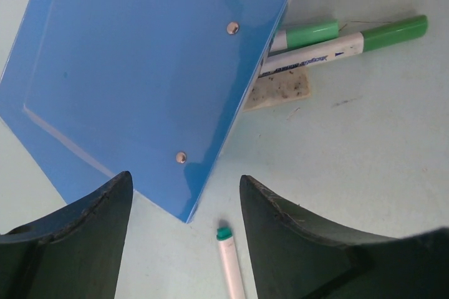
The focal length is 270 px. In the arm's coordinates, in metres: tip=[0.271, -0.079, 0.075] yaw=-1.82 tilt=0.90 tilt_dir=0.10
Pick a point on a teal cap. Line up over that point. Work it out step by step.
Teal cap: at (406, 29)
Where the gripper would land: (199, 176)
Gap right in the image ≈ 0.113 m
Gap up in the image ≈ 0.086 m
Image right, in the arm's axes = (cos(yaw), sin(yaw)) = (cos(-1.82), sin(-1.82)) = (-0.247, -0.969)
Image up, in the arm's axes = (-sin(yaw), cos(yaw)) = (0.969, -0.247)
Move = gap right × image right + gap up × image up = 0.113 × (-0.247, -0.969) + 0.086 × (0.969, -0.247) = (0.055, -0.131) m
Target = tip + move = (0.271, -0.079) + (0.055, -0.131) = (0.326, -0.210) m
Length of the move = √(0.055² + (-0.131)²) = 0.142 m
Lined up before the move (within 0.02 m)? 0.142 ≥ 0.02, so no
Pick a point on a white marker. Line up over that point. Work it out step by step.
White marker: at (366, 40)
Where the gripper would land: (199, 176)
Gap right in the image ≈ 0.095 m
Gap up in the image ≈ 0.082 m
Image right, in the arm's axes = (cos(yaw), sin(yaw)) = (cos(-1.82), sin(-1.82)) = (-0.247, -0.969)
Image up, in the arm's axes = (-sin(yaw), cos(yaw)) = (0.969, -0.247)
Move = gap right × image right + gap up × image up = 0.095 × (-0.247, -0.969) + 0.082 × (0.969, -0.247) = (0.056, -0.112) m
Target = tip + move = (0.271, -0.079) + (0.056, -0.112) = (0.327, -0.191) m
Length of the move = √(0.056² + (-0.112)²) = 0.125 m
Lined up before the move (within 0.02 m)? 0.125 ≥ 0.02, so no
